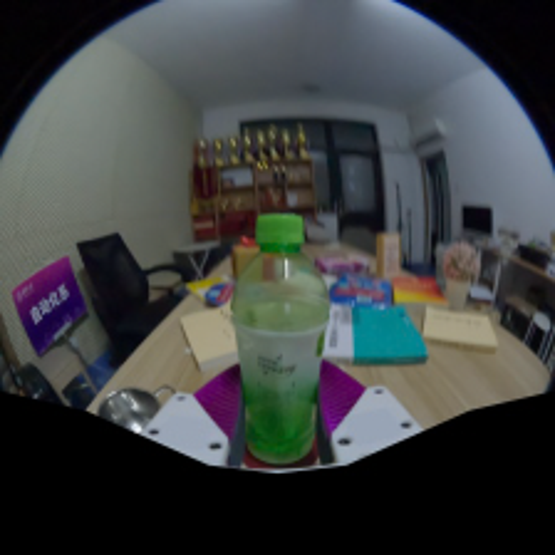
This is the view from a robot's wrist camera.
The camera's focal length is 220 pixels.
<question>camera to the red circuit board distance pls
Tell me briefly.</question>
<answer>This photo doesn't show any red circuit board.</answer>
<question>Estimate depth: the green bottle. Tell me briefly.</question>
<answer>Depth: 0.3 feet.</answer>
<question>How far off is pixel x=206, y=130 from whoever took this picture? Tell me briefly.</question>
<answer>It's roughly 9.0 feet from the lens.</answer>
<question>What is the true 3D distance from pixel x=358, y=211 to pixel x=444, y=159? Tell me briefly.</question>
<answer>About 5.8 feet, straight-line.</answer>
